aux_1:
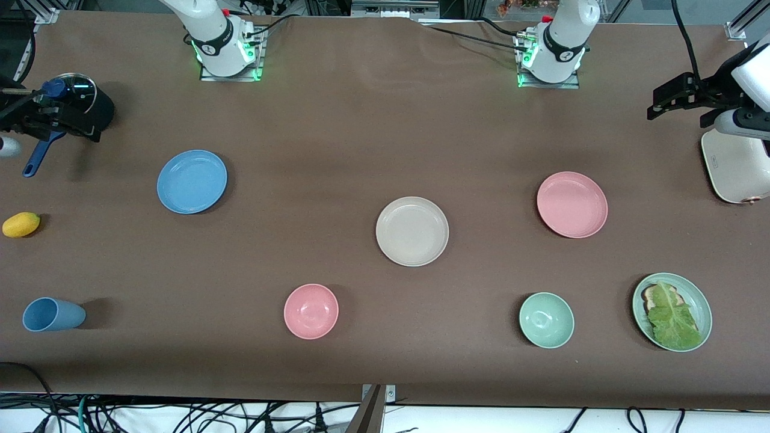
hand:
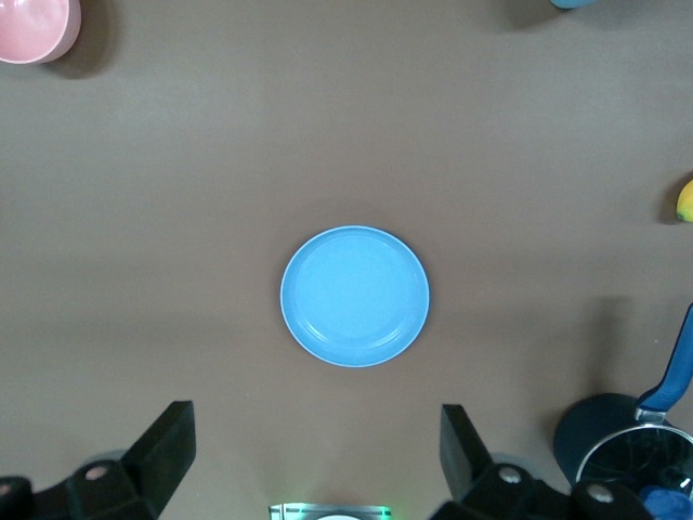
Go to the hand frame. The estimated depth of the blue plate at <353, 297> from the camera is 0.583 m.
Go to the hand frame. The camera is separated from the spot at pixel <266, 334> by 0.606 m.
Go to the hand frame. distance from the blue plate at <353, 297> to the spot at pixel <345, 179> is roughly 0.161 m
